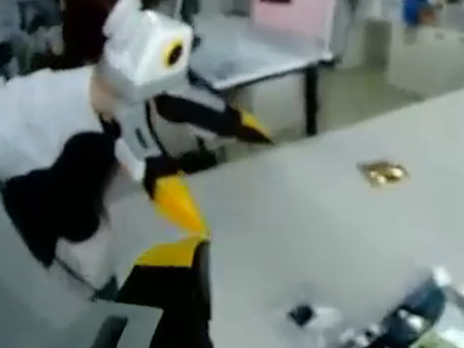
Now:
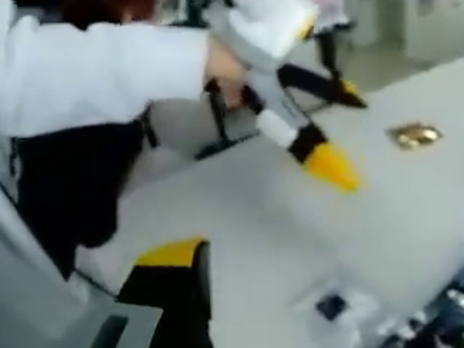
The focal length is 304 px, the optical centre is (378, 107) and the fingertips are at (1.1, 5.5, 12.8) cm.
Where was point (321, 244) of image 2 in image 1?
[295, 262]
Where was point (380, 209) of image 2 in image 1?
[347, 237]
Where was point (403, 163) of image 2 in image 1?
[370, 197]
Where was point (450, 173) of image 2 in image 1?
[412, 208]
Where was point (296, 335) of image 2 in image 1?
[270, 337]
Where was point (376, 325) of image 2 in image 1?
[338, 334]
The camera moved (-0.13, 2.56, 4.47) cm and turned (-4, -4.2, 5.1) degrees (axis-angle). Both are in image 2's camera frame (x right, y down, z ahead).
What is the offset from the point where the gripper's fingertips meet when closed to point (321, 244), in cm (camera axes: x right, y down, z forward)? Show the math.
In image 1: (295, 262)
Lens distortion: too large to triangulate
Depth by eye ≈ 25.0 cm
Right of the camera ≈ -5.1 cm
Down from the camera ≈ 12.4 cm
From the fingertips = (right, down, depth) - fingertips = (-5.1, 12.4, 25.0) - (1.1, 5.5, 12.8) = (-6.2, 6.9, 12.2) cm
Between the fingers? no
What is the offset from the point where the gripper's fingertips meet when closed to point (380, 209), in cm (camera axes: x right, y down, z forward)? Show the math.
In image 1: (347, 237)
Lens distortion: too large to triangulate
Depth by eye ≈ 29.2 cm
Right of the camera ≈ 0.2 cm
Down from the camera ≈ 10.3 cm
From the fingertips = (right, down, depth) - fingertips = (0.2, 10.3, 29.2) - (1.1, 5.5, 12.8) = (-0.9, 4.8, 16.4) cm
Between the fingers? no
